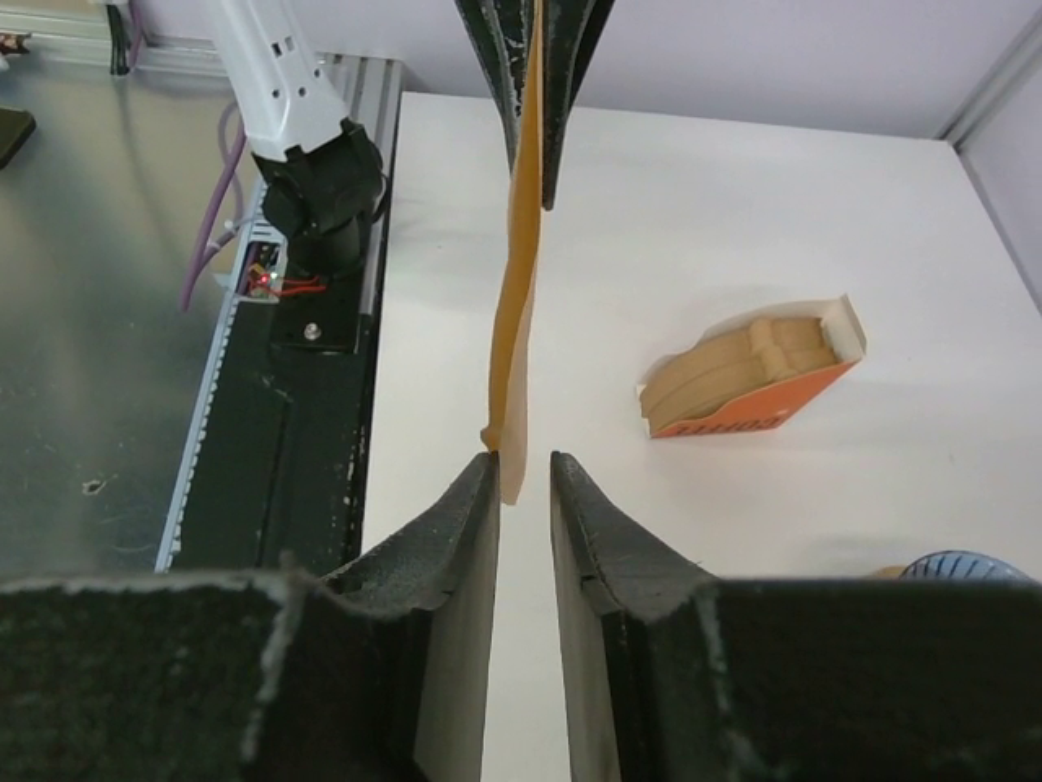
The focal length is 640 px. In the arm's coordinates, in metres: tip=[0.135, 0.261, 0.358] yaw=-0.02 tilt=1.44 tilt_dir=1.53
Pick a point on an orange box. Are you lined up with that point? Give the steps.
Orange box: at (741, 408)
Where the gripper would land if it went straight down: (453, 676)
Gap right in the image ≈ 0.212 m
Gap up in the image ≈ 0.192 m
Image right, in the arm's axes = (cos(yaw), sin(yaw)) = (cos(-0.02), sin(-0.02)) = (1.000, -0.020)
Image up, in the arm's axes = (-sin(yaw), cos(yaw)) = (0.020, 1.000)
Move = gap right × image right + gap up × image up = 0.212 × (1.000, -0.020) + 0.192 × (0.020, 1.000) = (0.216, 0.188) m
Goal = tip + move = (0.135, 0.261) + (0.216, 0.188) = (0.351, 0.449) m
Distance to move = √(0.216² + 0.188²) = 0.286 m
Lined up (within 0.02 m)? 0.286 ≥ 0.02, so no
